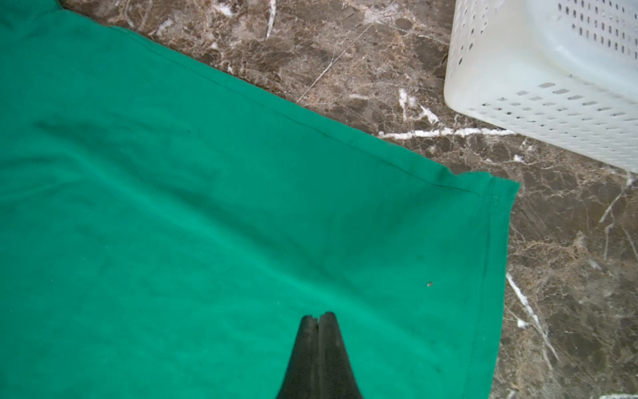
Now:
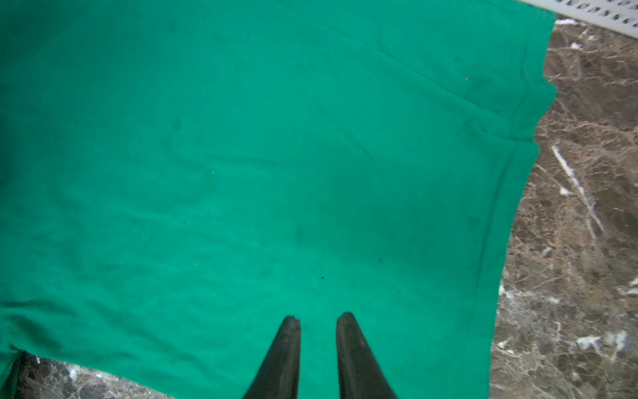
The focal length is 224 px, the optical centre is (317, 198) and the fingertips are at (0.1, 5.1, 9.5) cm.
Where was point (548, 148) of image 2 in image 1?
[504, 278]
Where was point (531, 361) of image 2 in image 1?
out of view
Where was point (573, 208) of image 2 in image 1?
[530, 340]
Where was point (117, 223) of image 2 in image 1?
out of view
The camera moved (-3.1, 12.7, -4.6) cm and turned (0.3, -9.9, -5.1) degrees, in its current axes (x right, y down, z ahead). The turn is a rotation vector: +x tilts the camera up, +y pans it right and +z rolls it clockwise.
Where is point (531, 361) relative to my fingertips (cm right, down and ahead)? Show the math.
In image 1: out of view, so can't triangulate
Depth by eye ≈ 19.4 cm
Right of the camera ≈ 18.6 cm
Down from the camera ≈ 13.2 cm
From the fingertips = (right, down, depth) - fingertips = (18.6, 13.2, 19.4) - (0.1, 5.1, 9.5) = (18.5, 8.1, 9.9) cm
Between the fingers? no
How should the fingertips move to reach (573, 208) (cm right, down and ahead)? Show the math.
In image 1: (530, 340)
Lens distortion: small
Corrected for the turn = (530, 340) rotated by (-0.3, 9.9, 5.1) degrees = (602, 396)
Parallax in y = 396 - 208 = 188 px
Pixels from centre = 396 - 198 = 198 px
Depth = (focal length * move down - pixels from centre * move ahead) / parallax = (224 * 12.7 - 198 * (-4.6)) / 188 = (2844.8 - (-910.8)) / 188 = 3755.6 / 188 = 20.0 cm
Right of the camera ≈ 23.0 cm
Down from the camera ≈ 0.8 cm
From the fingertips = (right, down, depth) - fingertips = (23.0, 0.8, 20.0) - (0.1, 5.1, 9.5) = (22.9, -4.3, 10.5) cm
Between the fingers? no
